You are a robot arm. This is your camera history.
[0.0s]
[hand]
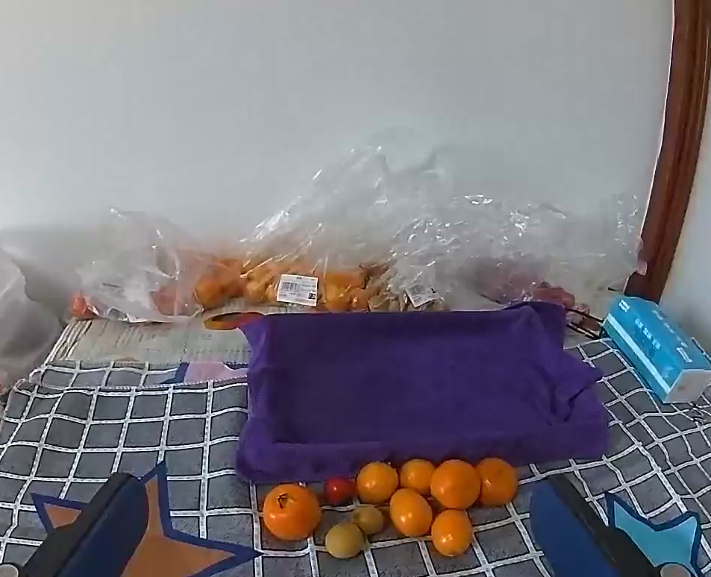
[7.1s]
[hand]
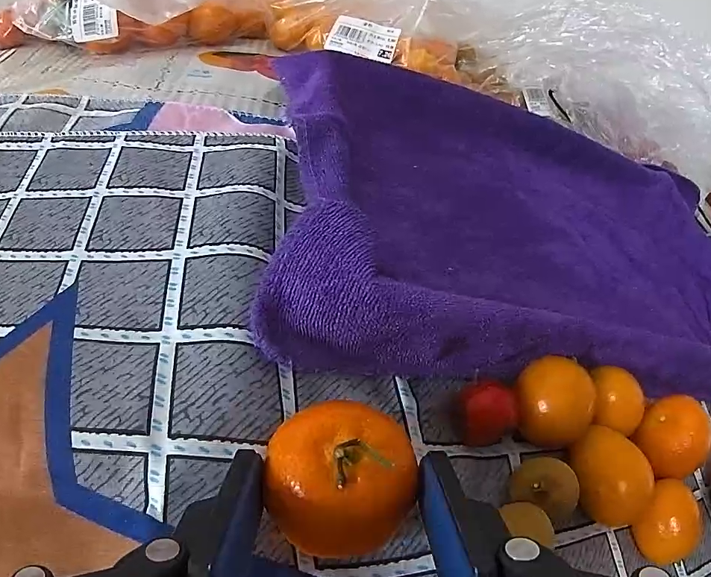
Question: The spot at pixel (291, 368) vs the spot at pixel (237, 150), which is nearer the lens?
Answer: The spot at pixel (291, 368).

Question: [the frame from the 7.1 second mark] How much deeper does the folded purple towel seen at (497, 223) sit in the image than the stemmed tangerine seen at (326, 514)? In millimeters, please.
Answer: About 151 millimeters.

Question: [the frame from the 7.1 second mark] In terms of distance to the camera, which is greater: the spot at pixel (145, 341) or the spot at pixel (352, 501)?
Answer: The spot at pixel (145, 341).

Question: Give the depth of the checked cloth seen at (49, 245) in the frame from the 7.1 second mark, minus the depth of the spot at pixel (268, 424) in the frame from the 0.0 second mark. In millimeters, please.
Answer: -199 millimeters.

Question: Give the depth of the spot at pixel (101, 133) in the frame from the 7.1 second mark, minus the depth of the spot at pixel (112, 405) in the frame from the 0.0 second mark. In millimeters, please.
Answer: -204 millimeters.

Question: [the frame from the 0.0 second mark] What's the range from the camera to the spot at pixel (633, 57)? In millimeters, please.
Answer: About 595 millimeters.

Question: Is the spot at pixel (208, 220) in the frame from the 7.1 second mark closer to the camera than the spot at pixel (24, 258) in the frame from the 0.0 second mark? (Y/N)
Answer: Y.

